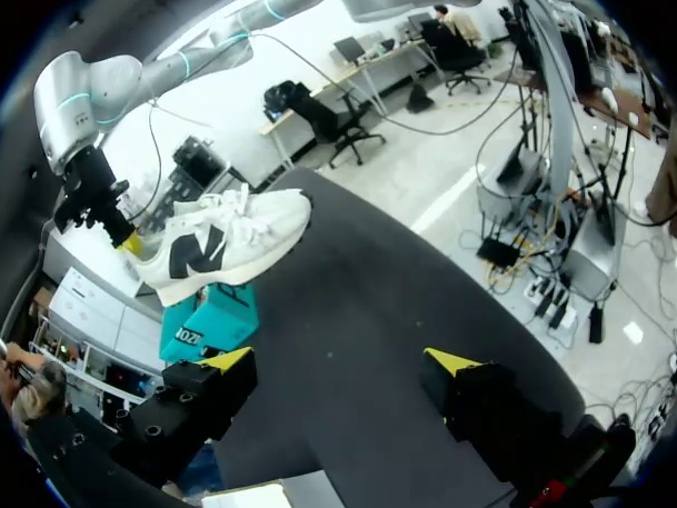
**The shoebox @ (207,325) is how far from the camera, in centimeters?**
The camera is 46.3 centimeters from the shoebox @ (207,325).

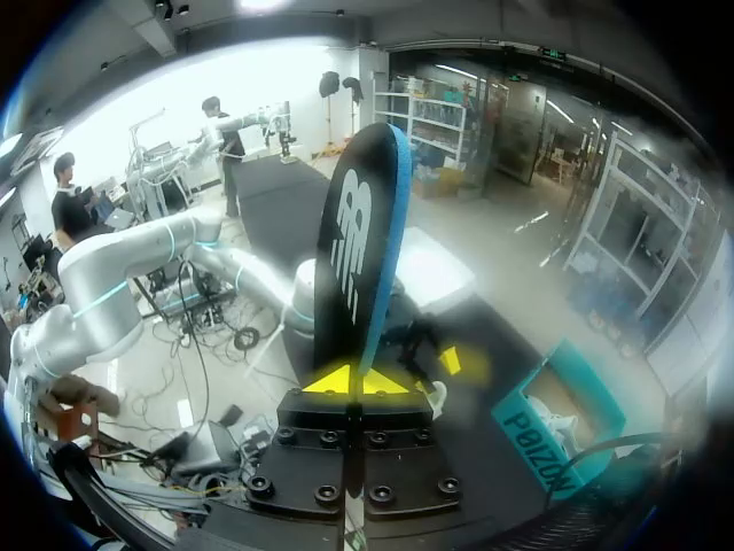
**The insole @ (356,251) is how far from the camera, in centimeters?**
The camera is 11.0 centimeters from the insole @ (356,251).

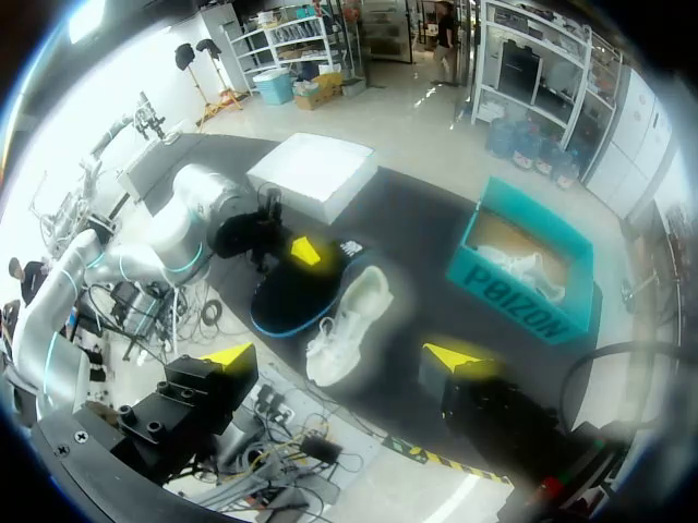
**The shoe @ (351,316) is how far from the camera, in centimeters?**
The camera is 45.1 centimeters from the shoe @ (351,316).

